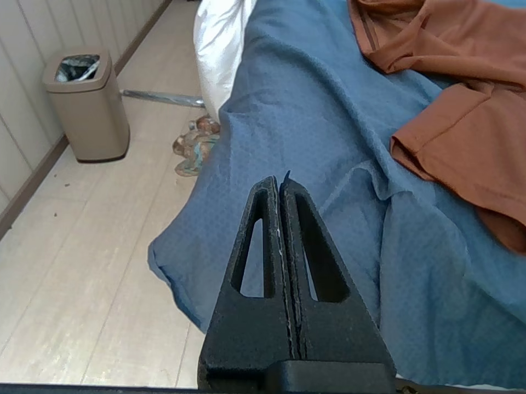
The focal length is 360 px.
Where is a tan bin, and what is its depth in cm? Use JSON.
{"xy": [86, 100], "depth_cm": 98.6}
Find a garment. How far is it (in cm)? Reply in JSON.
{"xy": [500, 140], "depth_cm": 34.6}
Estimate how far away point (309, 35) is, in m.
0.519
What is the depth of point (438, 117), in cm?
36.8
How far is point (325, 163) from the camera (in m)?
0.358
